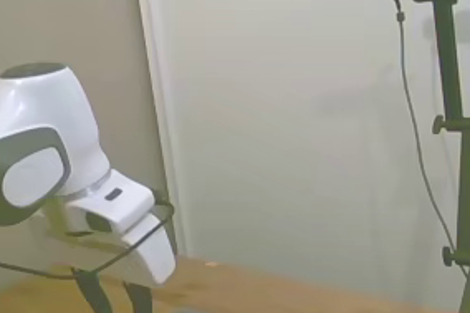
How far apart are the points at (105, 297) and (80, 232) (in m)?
0.130
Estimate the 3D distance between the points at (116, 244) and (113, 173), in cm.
7.9
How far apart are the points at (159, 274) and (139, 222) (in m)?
0.060
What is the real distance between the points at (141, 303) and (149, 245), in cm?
11.8
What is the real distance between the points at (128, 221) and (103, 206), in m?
0.031
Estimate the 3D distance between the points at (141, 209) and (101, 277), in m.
0.162
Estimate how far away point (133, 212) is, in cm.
67.6
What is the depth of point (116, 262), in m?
0.726
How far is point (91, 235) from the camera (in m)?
0.732
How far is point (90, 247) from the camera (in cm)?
74.2
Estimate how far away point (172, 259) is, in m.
0.715
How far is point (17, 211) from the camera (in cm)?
60.5
